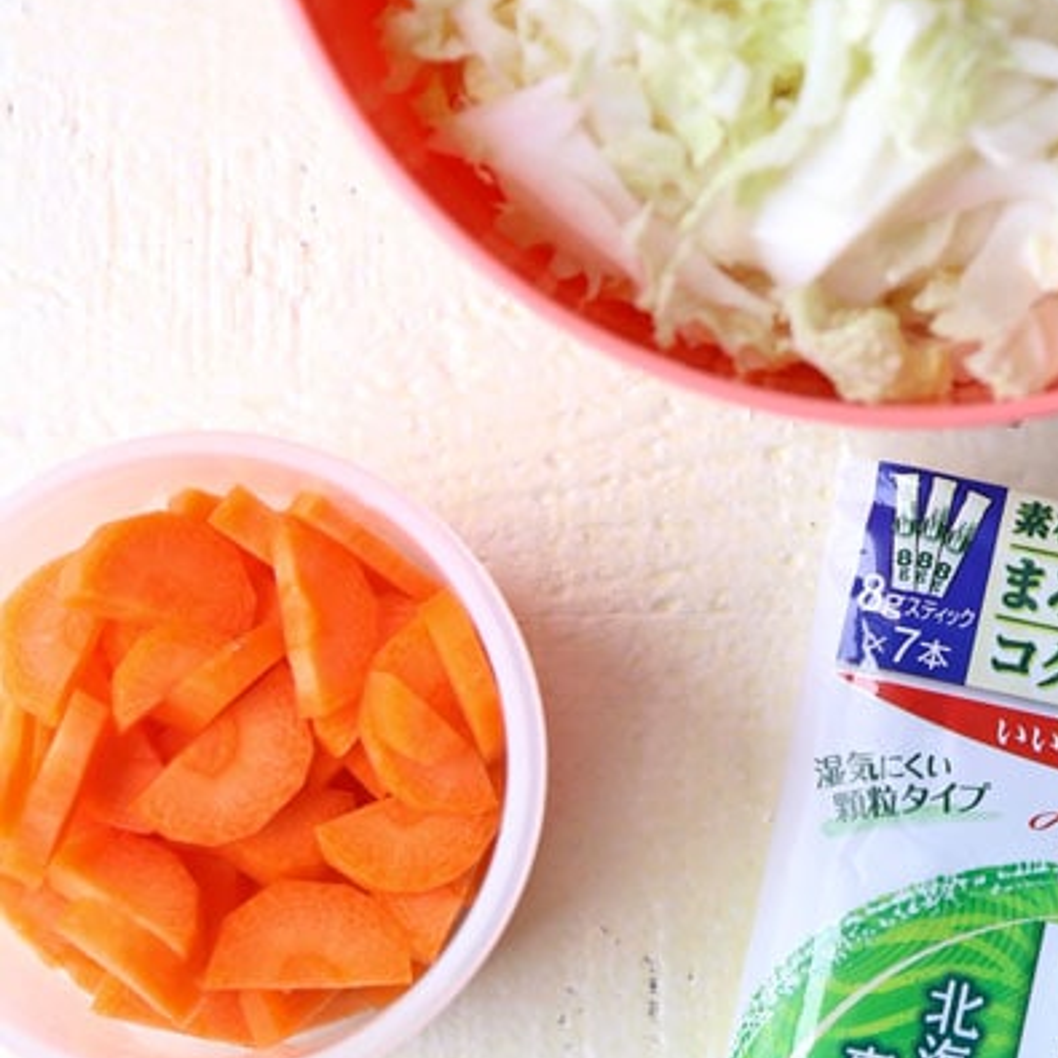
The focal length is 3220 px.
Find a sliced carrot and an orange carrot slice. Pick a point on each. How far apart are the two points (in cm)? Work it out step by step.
Sliced carrot: pixel (322, 617), depth: about 47.5 cm
Orange carrot slice: pixel (309, 941), depth: about 47.7 cm
Gap in the image plane: about 4.8 cm
Depth gap = 47.7 - 47.5 = 0.2 cm
Distance = sqrt(gap in the image plane^2 + depth gap^2) = sqrt(4.8^2 + 0.2^2) = 4.8 cm
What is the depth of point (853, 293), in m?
0.451
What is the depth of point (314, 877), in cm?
48.4
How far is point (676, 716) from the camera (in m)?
0.512
